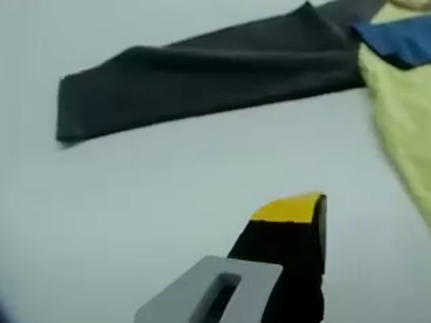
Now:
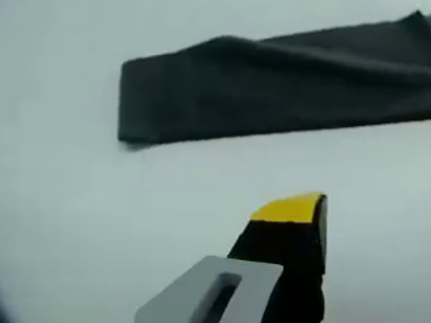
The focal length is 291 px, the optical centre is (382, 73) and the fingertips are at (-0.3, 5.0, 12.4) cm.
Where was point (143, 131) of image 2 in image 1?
[76, 130]
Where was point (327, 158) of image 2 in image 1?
[217, 141]
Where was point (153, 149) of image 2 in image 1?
[85, 144]
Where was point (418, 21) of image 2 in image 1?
[307, 11]
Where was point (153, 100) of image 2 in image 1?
[85, 104]
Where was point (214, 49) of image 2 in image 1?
[129, 58]
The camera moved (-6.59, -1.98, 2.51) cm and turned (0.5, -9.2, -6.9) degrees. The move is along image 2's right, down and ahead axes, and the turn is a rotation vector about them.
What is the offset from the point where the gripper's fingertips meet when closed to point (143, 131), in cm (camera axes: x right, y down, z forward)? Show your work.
In image 1: (76, 130)
Lens distortion: too large to triangulate
Depth by eye ≈ 14.5 cm
Right of the camera ≈ -16.3 cm
Down from the camera ≈ 4.0 cm
Offset = (right, down, depth) - fingertips = (-16.3, 4.0, 14.5) - (-0.3, 5.0, 12.4) = (-16.0, -1.0, 2.1) cm
Would closing now pinch that exact spot? no
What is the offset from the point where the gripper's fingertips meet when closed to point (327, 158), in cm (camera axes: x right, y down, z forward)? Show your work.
In image 1: (217, 141)
Lens distortion: too large to triangulate
Depth by eye ≈ 18.1 cm
Right of the camera ≈ -3.6 cm
Down from the camera ≈ 5.5 cm
Offset = (right, down, depth) - fingertips = (-3.6, 5.5, 18.1) - (-0.3, 5.0, 12.4) = (-3.3, 0.5, 5.7) cm
Would closing now pinch that exact spot? no
